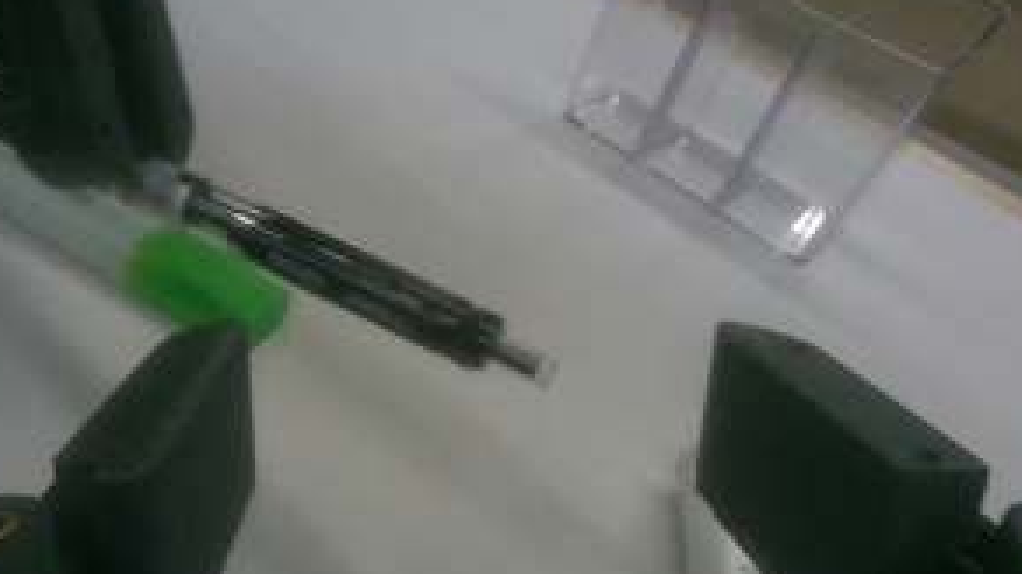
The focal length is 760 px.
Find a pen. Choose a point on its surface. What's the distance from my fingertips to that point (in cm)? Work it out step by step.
Where the fingertips would meet: pixel (468, 377), depth ≈ 11.2 cm
Pen: pixel (313, 260), depth ≈ 13.6 cm
Ahead = object depth − fingertip depth = 13.6 − 11.2 = 2.4 cm
Right of the fingertips ≈ -2.6 cm
Down from the fingertips ≈ -1.9 cm
Distance = √(ahead² + right² + down²) = √(2.4² + (-2.6)² + (-1.9)²) = 4.0 cm
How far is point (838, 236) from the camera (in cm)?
33.4
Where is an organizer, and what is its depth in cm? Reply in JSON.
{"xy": [782, 40], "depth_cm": 27.7}
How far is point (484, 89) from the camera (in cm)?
35.9
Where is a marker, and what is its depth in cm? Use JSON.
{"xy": [169, 267], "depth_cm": 20.6}
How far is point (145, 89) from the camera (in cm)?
15.5
